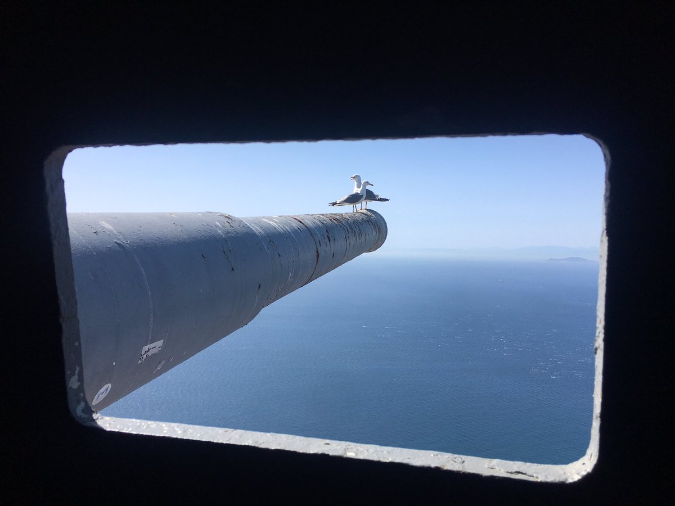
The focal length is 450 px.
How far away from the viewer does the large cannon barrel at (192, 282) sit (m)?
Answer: 2.84 m
